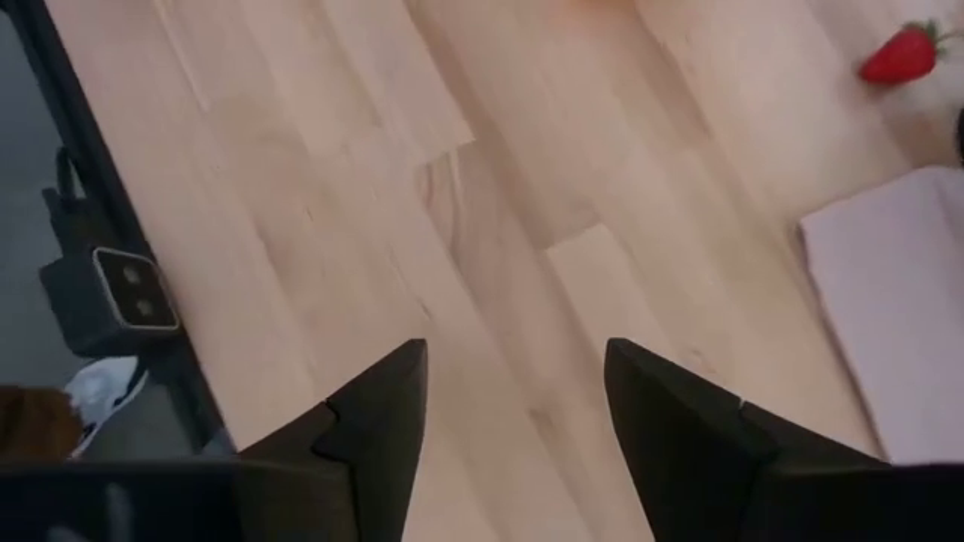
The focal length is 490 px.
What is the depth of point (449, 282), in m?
0.28
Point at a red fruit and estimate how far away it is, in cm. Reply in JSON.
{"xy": [901, 60], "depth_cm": 30.5}
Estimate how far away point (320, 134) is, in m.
0.29
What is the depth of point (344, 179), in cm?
28.7
